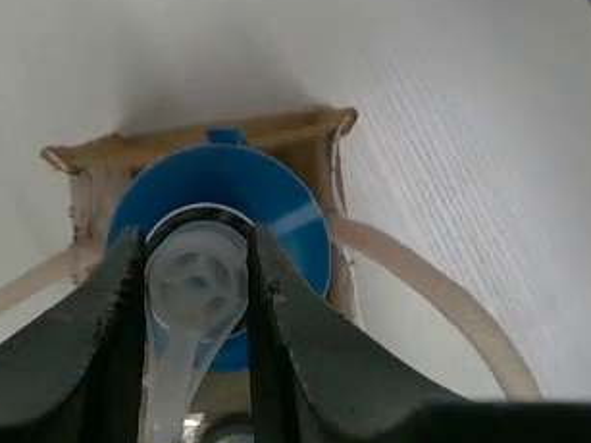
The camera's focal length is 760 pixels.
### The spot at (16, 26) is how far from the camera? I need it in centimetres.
About 45.2 centimetres.

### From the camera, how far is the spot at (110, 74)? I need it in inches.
It's about 18.0 inches away.

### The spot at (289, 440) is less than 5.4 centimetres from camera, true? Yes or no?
no

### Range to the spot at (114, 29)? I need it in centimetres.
It's roughly 45.4 centimetres from the lens.

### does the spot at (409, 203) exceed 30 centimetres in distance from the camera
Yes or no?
yes

